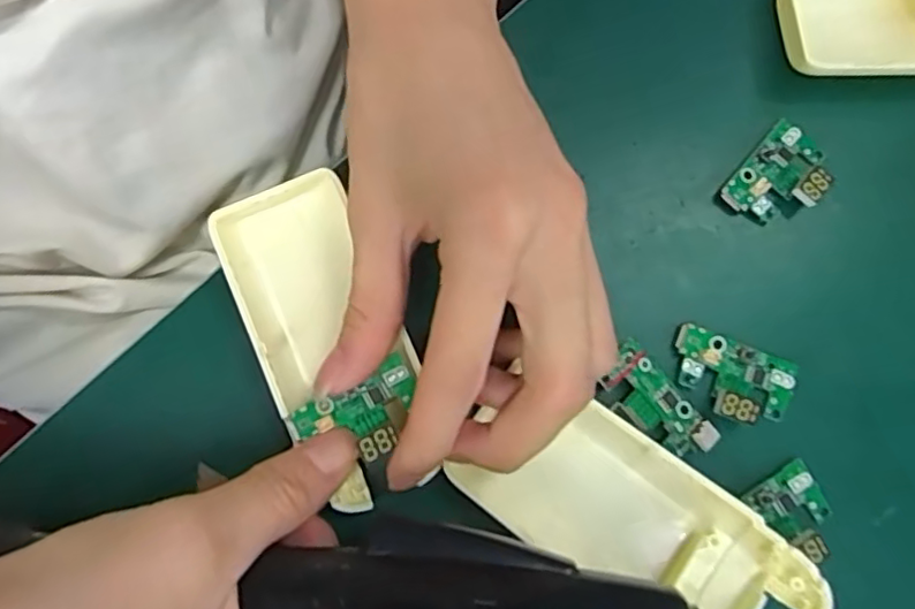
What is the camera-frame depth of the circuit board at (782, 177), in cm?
23.4
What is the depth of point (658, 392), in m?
0.21
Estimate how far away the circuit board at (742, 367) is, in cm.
22.1
